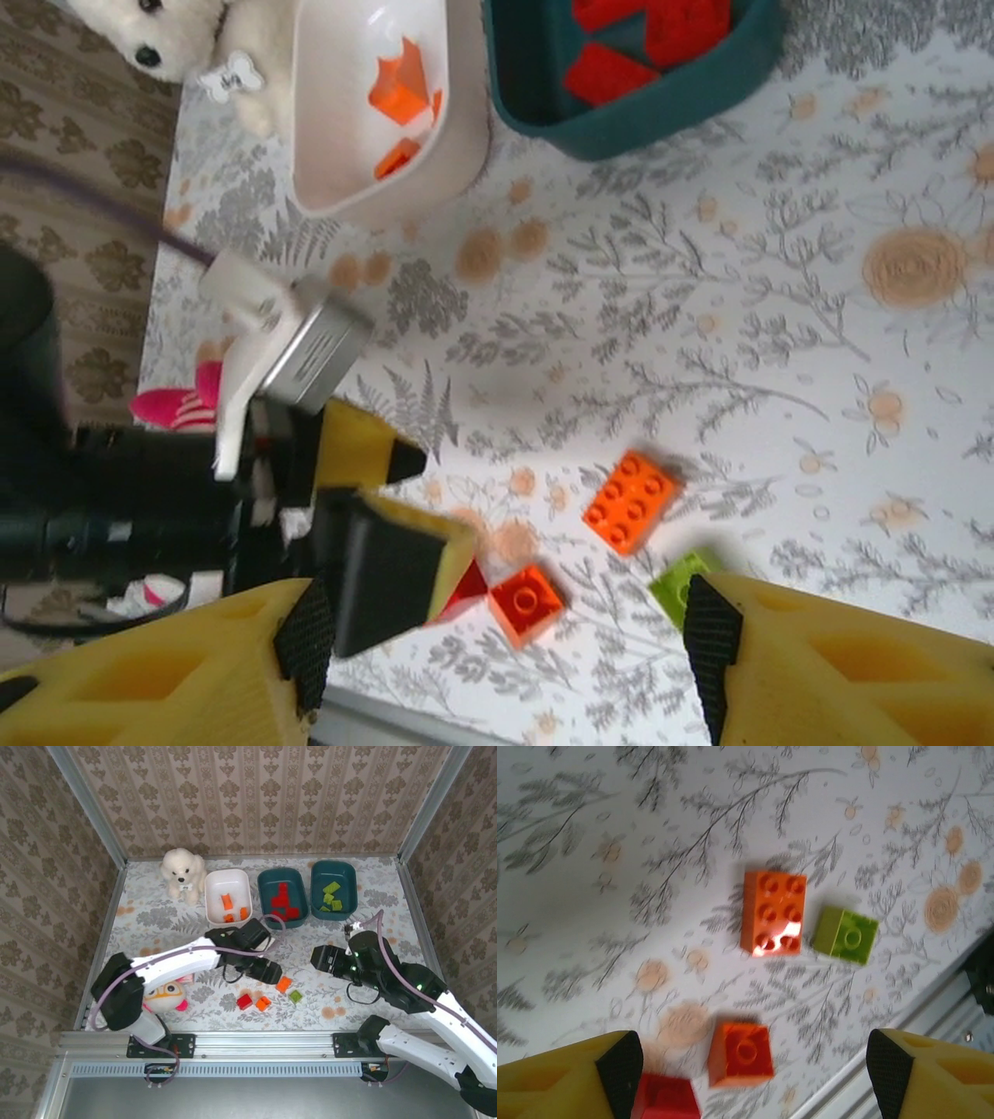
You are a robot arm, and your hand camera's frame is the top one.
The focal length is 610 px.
Looking through the camera, the orange brick at 630,498 is about 318 mm away.
The camera is separated from the white plush dog at 172,31 by 463 mm.
In the comparison between the white bin at 374,94 and the surface at 440,170, the closer to the camera is the surface at 440,170.
Between the surface at 907,631 and the surface at 193,382, the more distant from the lens is the surface at 193,382.
From the surface at 912,282 to the orange brick at 630,498 it is 168 mm.
The surface at 849,659 has a depth from the camera of 71 mm.
